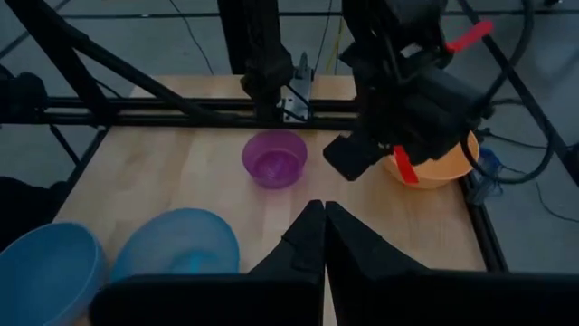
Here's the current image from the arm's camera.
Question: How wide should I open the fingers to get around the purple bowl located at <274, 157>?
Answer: roughly 11.9 centimeters

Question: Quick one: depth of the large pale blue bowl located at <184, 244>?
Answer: roughly 46.4 centimeters

